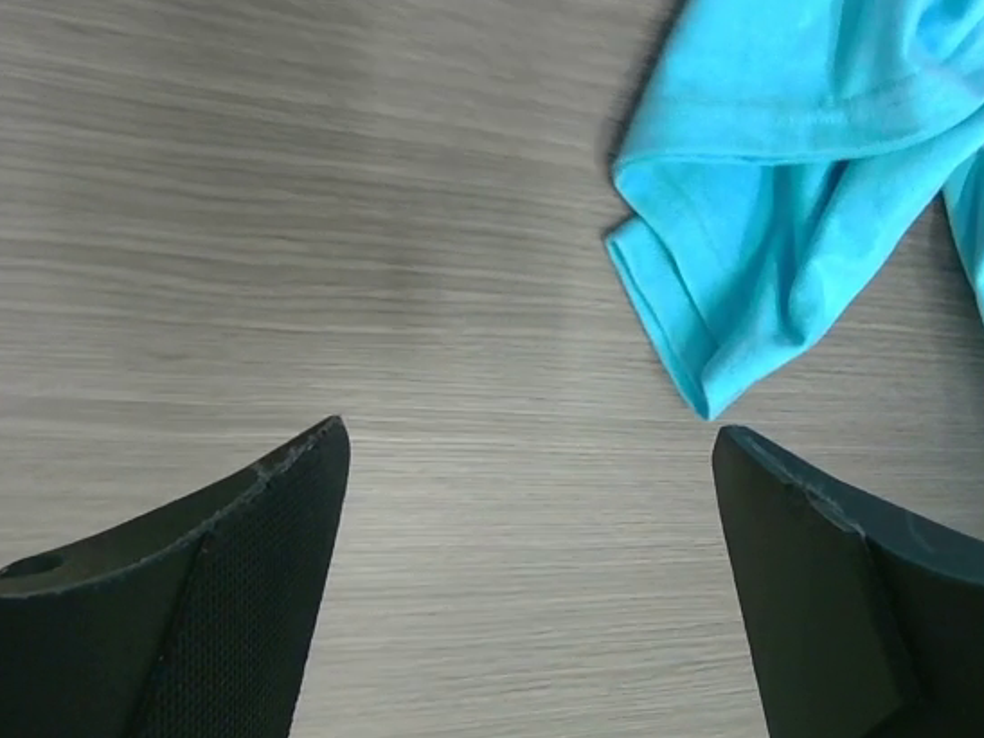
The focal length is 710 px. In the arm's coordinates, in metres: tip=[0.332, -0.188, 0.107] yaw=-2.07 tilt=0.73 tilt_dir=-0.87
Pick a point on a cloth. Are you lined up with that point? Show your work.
Cloth: pixel (860, 69)
Going straight down, the gripper lands at: (451, 351)
Offset right in the picture ≈ 0.134 m
Offset up in the picture ≈ 0.092 m
Picture right, in the arm's axes = (cos(yaw), sin(yaw)) = (cos(-2.07), sin(-2.07)) = (-0.479, -0.878)
Picture up, in the arm's axes = (-sin(yaw), cos(yaw)) = (0.878, -0.479)
Move = offset right × picture right + offset up × picture up = 0.134 × (-0.479, -0.878) + 0.092 × (0.878, -0.479) = (0.017, -0.162) m
New position = tip + move = (0.332, -0.188) + (0.017, -0.162) = (0.349, -0.350) m
Distance to move = √(0.017² + (-0.162)²) = 0.163 m
Lined up (within 0.02 m)? 0.163 ≥ 0.02, so no
